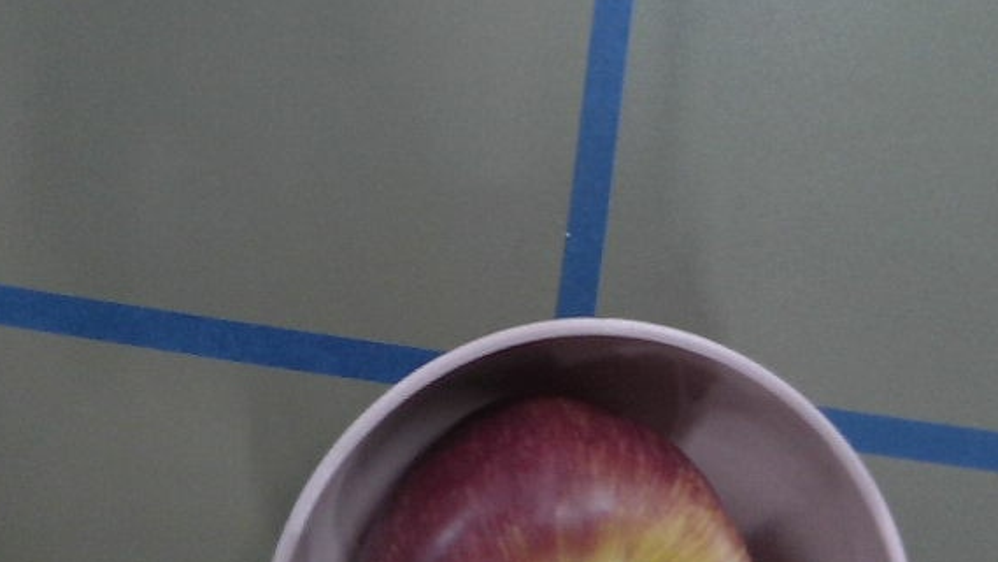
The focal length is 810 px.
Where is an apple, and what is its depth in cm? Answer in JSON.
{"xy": [551, 504], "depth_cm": 15.2}
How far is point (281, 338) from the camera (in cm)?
21.1
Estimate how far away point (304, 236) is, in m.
0.213
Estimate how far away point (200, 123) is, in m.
0.214
